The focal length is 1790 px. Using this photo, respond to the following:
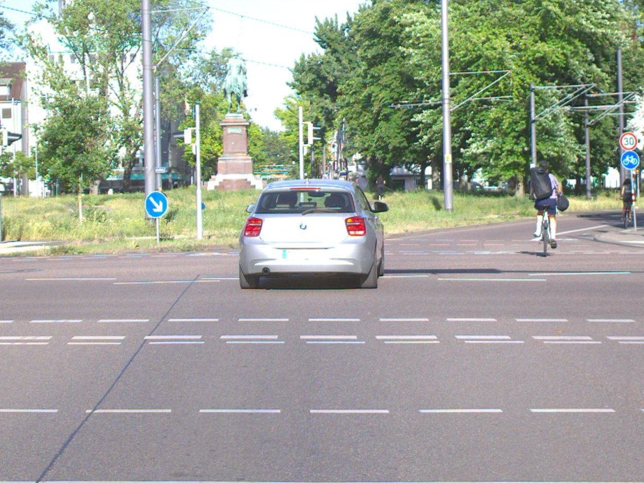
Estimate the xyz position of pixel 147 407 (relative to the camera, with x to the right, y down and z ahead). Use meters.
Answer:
(-1.14, 1.08, 11.72)

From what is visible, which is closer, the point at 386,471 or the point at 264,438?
the point at 386,471

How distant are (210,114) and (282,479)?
125ft

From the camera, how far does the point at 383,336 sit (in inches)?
643

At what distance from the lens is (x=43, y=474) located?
8.99 meters

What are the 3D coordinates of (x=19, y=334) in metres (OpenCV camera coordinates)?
(-2.79, 0.85, 16.53)

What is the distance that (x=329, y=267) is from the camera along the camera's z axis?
21.9 meters

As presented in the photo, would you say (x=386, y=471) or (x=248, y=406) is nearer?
(x=386, y=471)

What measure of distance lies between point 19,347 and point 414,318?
4385mm

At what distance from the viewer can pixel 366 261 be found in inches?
862

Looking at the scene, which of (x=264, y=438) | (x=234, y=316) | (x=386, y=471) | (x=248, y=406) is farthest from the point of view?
(x=234, y=316)

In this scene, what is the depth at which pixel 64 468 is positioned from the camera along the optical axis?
30.8 ft

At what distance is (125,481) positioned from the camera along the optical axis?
8.90 metres

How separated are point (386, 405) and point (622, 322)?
658cm

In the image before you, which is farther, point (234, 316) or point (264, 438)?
point (234, 316)

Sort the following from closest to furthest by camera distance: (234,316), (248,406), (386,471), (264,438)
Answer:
(386,471) < (264,438) < (248,406) < (234,316)

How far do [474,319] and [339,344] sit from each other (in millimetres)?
2829

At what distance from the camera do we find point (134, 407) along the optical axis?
11.7 metres

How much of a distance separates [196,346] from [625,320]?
480 centimetres

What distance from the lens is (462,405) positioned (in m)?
11.8

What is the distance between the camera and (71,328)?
1732 cm

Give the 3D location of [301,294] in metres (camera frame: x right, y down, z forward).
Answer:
(-0.25, 0.64, 21.59)

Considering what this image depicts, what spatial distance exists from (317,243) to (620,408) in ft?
34.2
